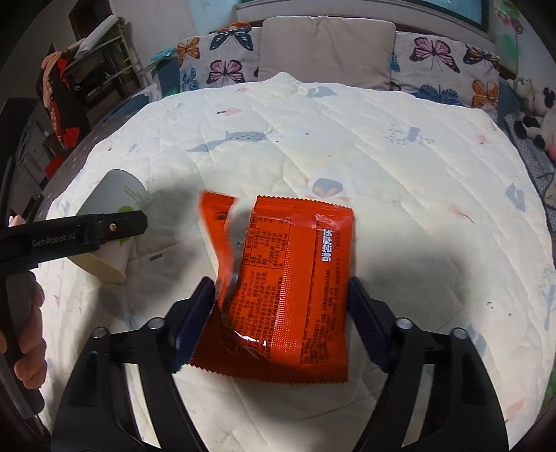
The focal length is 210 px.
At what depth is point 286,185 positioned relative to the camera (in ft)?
0.537

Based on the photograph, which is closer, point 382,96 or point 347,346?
point 347,346

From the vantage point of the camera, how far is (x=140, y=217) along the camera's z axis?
0.136 m

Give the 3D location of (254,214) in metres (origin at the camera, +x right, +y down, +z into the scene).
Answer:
(-0.014, -0.006, 0.124)

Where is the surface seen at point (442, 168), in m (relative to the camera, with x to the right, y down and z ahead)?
(0.152, -0.052, 0.152)

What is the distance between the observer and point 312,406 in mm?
79

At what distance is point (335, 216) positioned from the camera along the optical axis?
0.417ft

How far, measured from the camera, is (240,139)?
0.211 metres

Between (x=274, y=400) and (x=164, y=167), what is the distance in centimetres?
23.5

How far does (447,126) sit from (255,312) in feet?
0.980

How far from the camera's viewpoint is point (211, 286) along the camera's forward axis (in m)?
0.102

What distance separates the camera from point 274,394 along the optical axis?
85mm

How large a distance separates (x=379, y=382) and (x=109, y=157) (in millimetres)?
450

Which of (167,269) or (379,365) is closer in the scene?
(379,365)

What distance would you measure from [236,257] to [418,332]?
9.5 cm

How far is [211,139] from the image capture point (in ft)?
0.726

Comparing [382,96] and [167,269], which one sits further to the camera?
[382,96]
